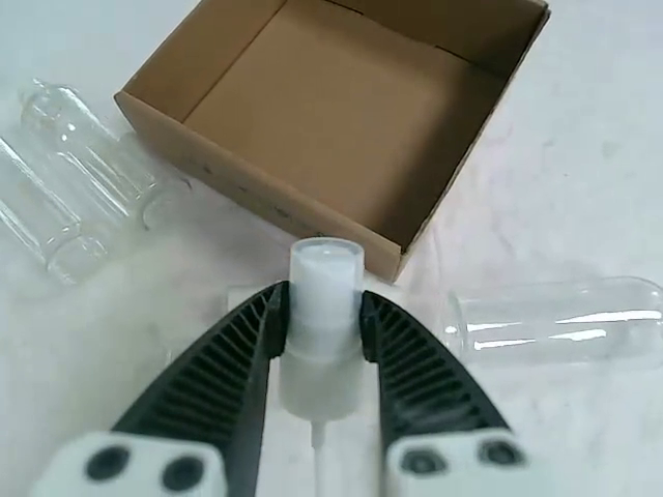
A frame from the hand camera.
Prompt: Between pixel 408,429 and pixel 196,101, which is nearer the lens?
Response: Looks like pixel 408,429.

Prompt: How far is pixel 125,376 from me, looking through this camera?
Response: Its depth is about 234 millimeters.

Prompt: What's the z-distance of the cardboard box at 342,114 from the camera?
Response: Somewhere near 298 millimeters.

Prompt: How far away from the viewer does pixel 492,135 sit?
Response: Pixel 492,135 sits about 292 millimeters away.

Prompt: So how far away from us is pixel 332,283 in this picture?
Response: 131 millimeters, roughly.

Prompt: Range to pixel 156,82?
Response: 260 millimeters, roughly.

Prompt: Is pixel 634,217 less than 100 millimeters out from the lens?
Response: no

